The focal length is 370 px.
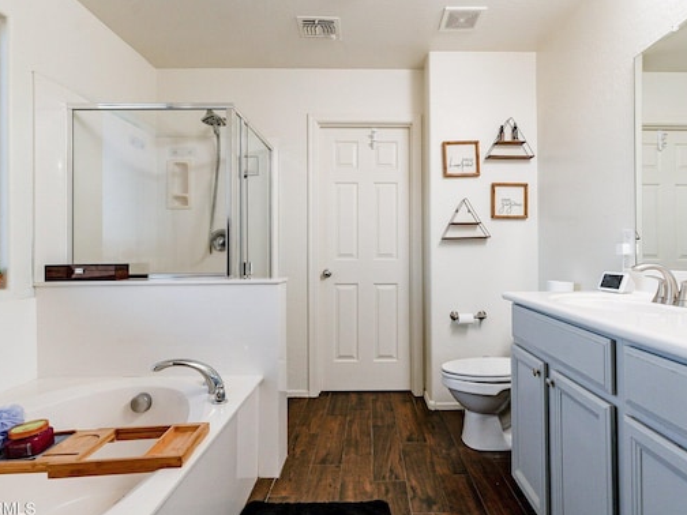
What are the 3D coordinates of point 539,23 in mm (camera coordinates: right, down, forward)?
(1148, -1371, 2054)

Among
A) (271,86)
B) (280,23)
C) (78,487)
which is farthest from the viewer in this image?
(271,86)

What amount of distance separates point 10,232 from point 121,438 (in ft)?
3.36

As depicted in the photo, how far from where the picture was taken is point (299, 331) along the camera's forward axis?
108 inches

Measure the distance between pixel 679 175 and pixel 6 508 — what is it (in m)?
2.45

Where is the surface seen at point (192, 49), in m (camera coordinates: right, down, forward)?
(-0.98, -1.37, 2.51)

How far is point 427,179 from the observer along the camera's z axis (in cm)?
255

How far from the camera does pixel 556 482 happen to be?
46.5 inches

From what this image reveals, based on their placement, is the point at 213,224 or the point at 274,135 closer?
the point at 213,224

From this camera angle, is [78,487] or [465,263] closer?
[78,487]

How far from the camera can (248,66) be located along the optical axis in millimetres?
2703

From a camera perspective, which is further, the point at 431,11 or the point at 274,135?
the point at 274,135

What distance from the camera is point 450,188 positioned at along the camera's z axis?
242cm

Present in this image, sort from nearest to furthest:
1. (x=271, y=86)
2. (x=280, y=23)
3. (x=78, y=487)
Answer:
(x=78, y=487) < (x=280, y=23) < (x=271, y=86)

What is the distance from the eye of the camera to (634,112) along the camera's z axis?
145cm

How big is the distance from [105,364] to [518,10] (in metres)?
2.76

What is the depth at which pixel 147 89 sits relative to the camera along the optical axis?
271 centimetres

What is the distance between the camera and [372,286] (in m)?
2.78

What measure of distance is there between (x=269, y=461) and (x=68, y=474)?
87 centimetres

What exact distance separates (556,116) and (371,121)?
4.00 feet

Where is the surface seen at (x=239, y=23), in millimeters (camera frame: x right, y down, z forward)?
(-601, -1370, 2195)

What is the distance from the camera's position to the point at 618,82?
1544 millimetres

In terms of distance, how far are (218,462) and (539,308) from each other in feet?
3.95
